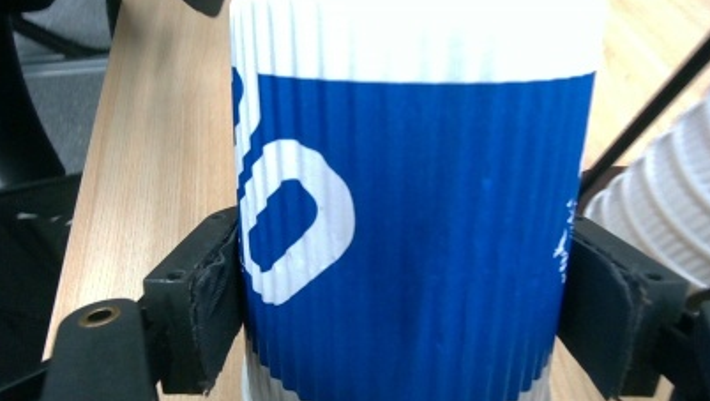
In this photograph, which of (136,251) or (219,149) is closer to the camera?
(136,251)

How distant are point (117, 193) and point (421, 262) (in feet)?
0.67

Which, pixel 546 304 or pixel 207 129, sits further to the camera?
pixel 207 129

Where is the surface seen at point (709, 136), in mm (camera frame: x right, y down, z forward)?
(115, -21, 123)

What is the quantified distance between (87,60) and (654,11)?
47.04 inches

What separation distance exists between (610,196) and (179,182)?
0.21 m

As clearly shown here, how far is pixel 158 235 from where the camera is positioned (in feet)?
0.63

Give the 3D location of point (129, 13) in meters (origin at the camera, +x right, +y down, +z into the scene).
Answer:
(-0.174, -0.145, 0.297)

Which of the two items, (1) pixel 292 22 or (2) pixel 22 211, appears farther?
(2) pixel 22 211

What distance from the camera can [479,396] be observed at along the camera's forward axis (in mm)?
62

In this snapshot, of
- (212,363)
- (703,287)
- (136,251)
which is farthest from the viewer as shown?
(136,251)

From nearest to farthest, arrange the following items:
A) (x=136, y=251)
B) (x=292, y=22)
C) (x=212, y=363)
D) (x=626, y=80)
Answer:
(x=292, y=22), (x=212, y=363), (x=136, y=251), (x=626, y=80)

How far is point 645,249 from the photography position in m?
0.15

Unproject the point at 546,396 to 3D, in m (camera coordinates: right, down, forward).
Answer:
(0.039, 0.040, 0.077)

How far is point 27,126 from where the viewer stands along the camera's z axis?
38.3 centimetres

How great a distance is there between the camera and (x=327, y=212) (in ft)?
0.18

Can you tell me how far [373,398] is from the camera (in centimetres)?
6.1

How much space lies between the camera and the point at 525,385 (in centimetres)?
6.8

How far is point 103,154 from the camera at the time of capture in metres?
0.22

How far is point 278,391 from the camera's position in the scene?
7.0 centimetres

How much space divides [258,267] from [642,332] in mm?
64

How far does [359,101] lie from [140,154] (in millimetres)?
212
